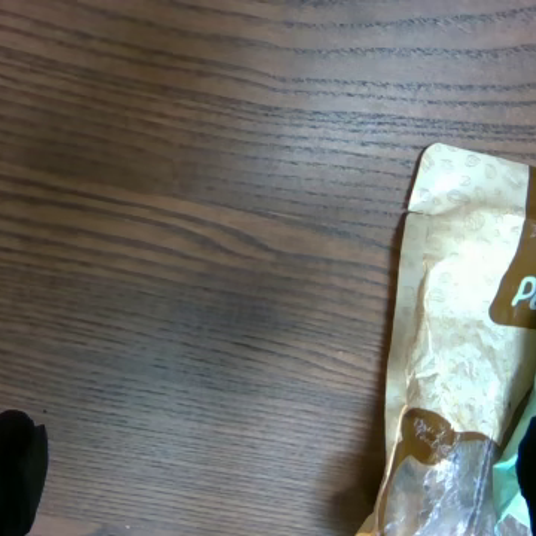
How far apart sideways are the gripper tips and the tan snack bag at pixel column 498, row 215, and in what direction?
Right by 8.9 centimetres.
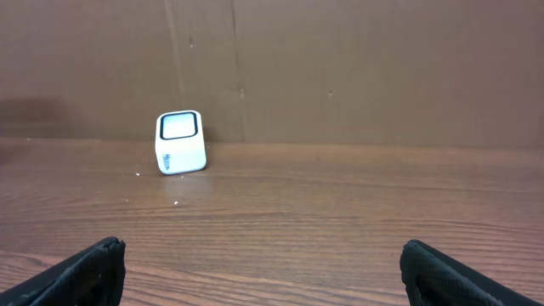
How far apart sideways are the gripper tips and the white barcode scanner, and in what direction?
Left by 16.7 centimetres.
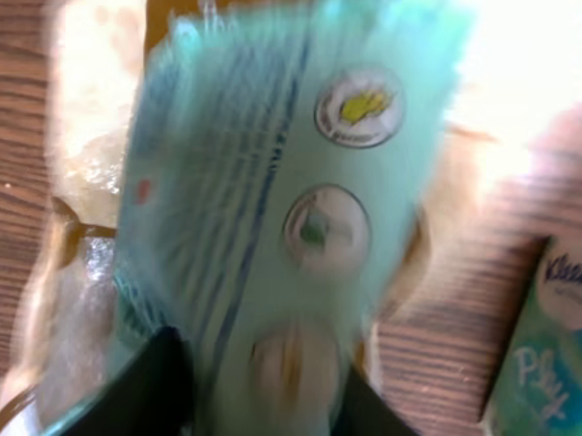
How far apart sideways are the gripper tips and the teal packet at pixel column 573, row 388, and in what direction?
Right by 9.0 centimetres.
